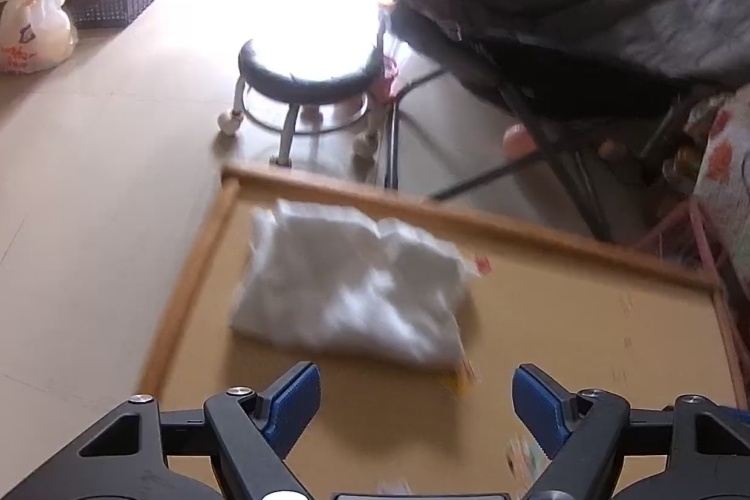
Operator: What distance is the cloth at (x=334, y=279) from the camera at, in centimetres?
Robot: I'd say 27.9 cm.
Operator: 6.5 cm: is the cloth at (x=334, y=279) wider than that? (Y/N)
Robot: Y
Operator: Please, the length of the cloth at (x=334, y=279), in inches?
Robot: It's about 5.3 in long.
